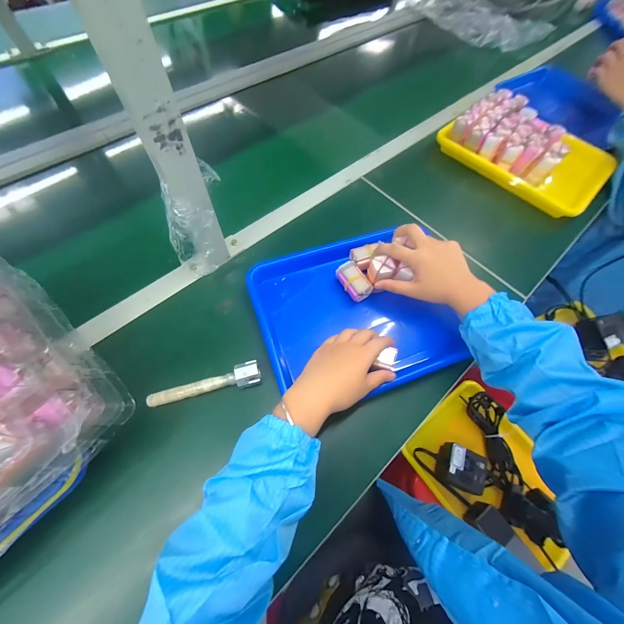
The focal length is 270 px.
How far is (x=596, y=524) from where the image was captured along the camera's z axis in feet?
0.719

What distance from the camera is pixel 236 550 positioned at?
0.217 meters

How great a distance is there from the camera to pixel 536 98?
798mm

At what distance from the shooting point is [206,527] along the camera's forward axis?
22.7 centimetres

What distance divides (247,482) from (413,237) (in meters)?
0.367

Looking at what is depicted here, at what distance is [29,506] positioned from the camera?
0.271 metres

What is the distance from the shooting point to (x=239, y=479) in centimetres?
24.3

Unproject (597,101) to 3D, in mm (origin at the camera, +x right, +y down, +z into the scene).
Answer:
(661, -487, 633)

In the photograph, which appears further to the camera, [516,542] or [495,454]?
[495,454]

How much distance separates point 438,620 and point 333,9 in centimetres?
164.3

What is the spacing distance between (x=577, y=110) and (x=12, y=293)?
3.891 feet

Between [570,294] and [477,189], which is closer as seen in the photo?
[477,189]

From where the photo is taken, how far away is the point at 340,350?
0.344 metres

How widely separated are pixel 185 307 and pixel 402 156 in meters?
0.555

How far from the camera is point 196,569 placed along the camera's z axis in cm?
21.0

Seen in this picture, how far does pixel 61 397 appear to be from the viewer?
26.2 cm

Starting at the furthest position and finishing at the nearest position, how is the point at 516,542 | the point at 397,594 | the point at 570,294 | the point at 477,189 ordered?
the point at 570,294 > the point at 477,189 > the point at 516,542 > the point at 397,594

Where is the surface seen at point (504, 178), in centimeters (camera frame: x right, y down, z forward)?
(40.5, -28.0, 57.5)

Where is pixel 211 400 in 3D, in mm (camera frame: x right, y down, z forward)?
(-145, 128, 396)

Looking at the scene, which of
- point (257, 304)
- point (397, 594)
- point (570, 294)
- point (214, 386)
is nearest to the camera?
point (397, 594)

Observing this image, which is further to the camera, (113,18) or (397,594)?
(397,594)

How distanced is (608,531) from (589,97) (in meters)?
0.925

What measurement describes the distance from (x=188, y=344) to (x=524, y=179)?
73.7 cm
